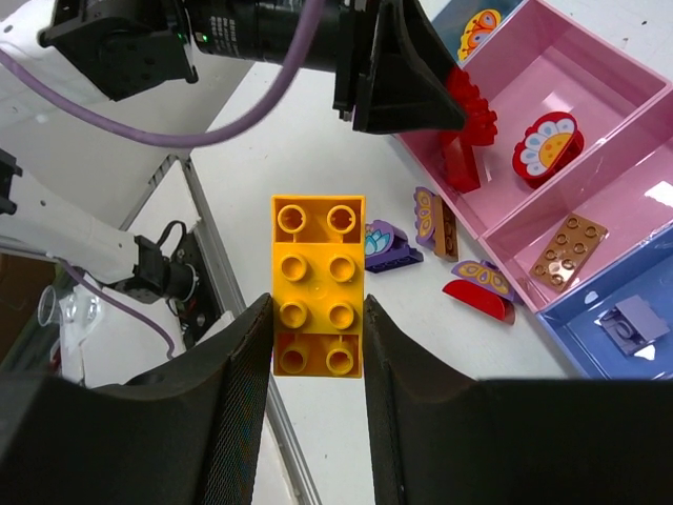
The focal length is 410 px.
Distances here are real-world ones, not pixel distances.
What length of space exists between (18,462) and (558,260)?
1.268 ft

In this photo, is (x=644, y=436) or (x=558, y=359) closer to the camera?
(x=644, y=436)

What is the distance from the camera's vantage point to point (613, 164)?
1.064 ft

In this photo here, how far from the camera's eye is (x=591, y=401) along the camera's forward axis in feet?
0.110

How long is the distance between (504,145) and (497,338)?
0.192 meters

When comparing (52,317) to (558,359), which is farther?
(52,317)

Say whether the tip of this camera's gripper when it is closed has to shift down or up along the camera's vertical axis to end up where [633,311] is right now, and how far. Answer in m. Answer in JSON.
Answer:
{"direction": "down", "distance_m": 0.022}

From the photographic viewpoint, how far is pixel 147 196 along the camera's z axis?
91.2 centimetres

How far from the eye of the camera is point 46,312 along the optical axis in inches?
35.79

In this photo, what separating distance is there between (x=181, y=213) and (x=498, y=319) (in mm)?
636

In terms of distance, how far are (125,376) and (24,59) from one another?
67.8 centimetres

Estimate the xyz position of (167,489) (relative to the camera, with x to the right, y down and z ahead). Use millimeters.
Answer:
(-25, 34, 60)

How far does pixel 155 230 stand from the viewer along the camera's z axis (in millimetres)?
847

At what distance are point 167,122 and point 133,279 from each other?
39.0cm

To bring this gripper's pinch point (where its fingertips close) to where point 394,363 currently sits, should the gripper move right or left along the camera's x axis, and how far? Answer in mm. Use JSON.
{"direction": "right", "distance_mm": 18}

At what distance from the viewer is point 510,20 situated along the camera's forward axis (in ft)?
1.192

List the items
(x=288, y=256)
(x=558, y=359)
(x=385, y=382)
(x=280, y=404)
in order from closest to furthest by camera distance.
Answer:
(x=385, y=382)
(x=288, y=256)
(x=558, y=359)
(x=280, y=404)

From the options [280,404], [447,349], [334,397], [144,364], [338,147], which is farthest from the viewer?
[144,364]

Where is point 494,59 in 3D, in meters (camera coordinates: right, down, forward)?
(0.152, -0.191, 0.392)

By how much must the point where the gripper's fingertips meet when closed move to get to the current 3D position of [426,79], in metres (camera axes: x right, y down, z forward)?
(0.068, -0.141, 0.134)

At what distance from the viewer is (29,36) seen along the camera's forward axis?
0.872ft

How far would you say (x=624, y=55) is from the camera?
0.299 meters

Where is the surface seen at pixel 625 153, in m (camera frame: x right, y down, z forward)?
(0.225, -0.082, 0.318)

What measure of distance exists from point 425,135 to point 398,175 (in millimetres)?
73

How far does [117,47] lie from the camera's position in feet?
0.868

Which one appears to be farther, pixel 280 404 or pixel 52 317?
pixel 52 317

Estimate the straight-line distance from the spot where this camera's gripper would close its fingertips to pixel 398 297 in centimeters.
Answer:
31.9
